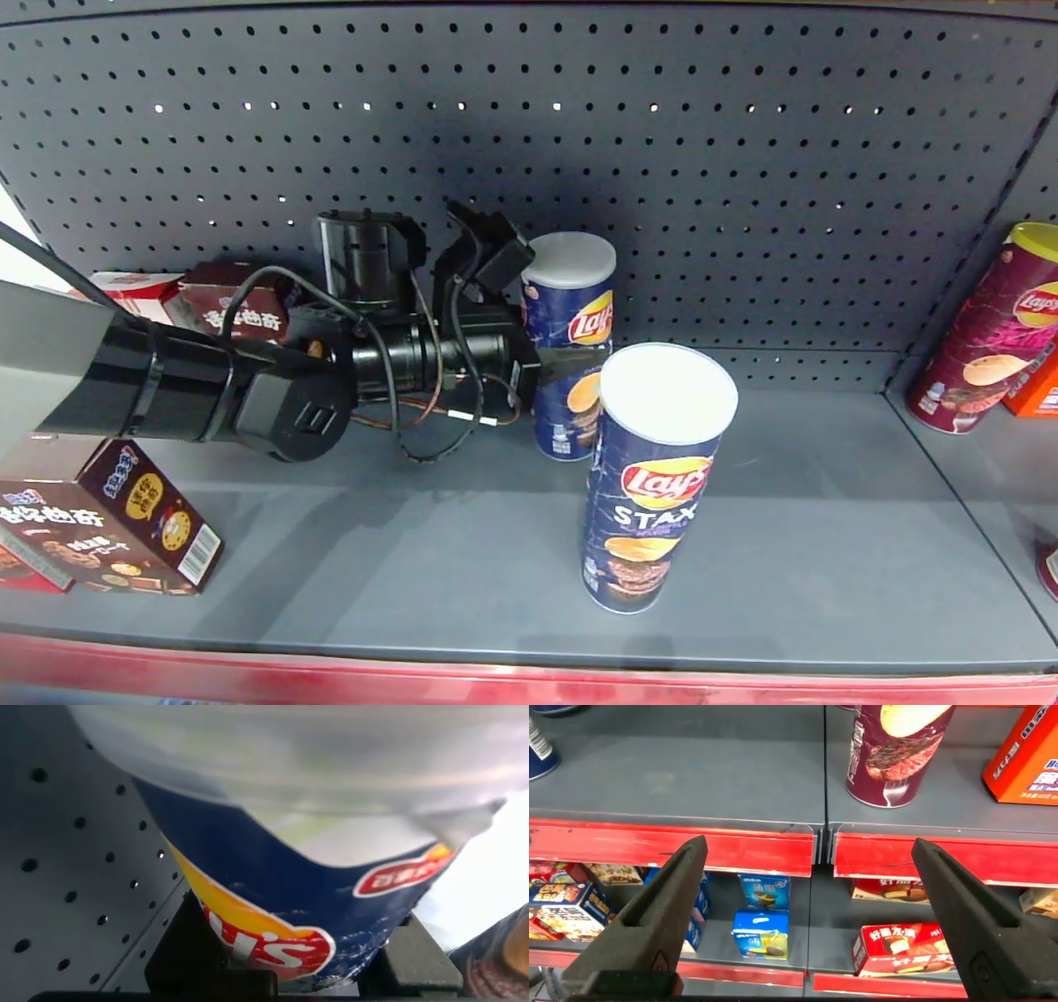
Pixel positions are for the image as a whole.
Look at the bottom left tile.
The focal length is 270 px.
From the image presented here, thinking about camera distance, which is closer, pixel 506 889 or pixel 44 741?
pixel 44 741

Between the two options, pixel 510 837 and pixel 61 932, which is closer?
pixel 61 932

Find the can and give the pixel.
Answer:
(281, 895)

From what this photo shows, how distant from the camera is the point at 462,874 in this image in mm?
259

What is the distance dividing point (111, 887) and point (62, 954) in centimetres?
3.6

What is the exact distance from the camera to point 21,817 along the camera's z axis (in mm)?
93

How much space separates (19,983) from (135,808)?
8.8 centimetres

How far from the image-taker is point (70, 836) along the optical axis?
110 millimetres

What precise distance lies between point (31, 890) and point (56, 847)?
18 mm

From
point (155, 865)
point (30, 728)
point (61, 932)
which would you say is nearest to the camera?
point (30, 728)

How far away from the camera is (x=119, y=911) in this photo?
0.479 feet

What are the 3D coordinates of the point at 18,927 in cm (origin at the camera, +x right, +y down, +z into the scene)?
(-9.4, 2.7, 10.2)

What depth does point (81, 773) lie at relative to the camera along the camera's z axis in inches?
4.23

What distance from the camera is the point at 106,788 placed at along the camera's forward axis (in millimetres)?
119

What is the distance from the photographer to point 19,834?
3.70 inches

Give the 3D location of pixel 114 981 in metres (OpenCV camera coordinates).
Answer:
(-0.089, 0.073, 0.159)

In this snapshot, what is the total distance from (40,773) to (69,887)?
48mm

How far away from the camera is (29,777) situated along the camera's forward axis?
0.092m
